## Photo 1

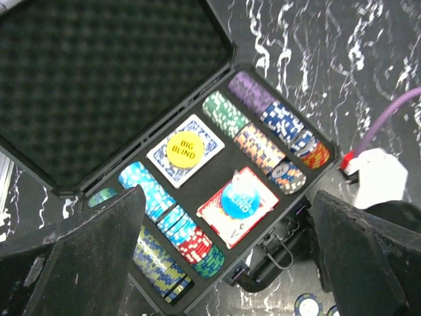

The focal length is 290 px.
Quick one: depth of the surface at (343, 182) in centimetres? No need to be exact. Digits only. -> 44
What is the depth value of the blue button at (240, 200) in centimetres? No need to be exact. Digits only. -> 36
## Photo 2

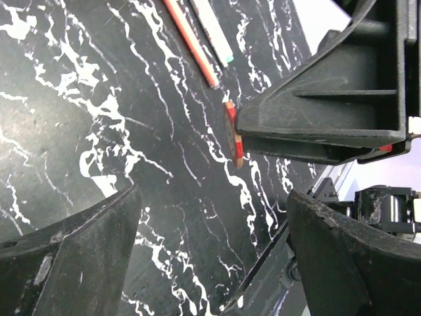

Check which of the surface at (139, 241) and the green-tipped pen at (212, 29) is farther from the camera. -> green-tipped pen at (212, 29)
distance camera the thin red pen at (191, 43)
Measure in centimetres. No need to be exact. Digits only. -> 33
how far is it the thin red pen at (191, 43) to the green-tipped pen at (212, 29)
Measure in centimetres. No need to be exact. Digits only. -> 5
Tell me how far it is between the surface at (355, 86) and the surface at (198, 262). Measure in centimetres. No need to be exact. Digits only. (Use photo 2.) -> 22
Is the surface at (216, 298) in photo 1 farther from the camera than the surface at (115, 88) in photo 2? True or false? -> true
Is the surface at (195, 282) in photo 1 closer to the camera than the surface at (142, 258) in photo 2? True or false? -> false
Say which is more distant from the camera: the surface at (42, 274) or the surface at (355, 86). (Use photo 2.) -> surface at (355, 86)
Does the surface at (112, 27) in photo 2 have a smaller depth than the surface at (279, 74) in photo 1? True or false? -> true
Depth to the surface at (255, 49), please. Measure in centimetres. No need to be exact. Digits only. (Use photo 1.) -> 50
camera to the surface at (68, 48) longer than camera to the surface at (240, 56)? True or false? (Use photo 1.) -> false
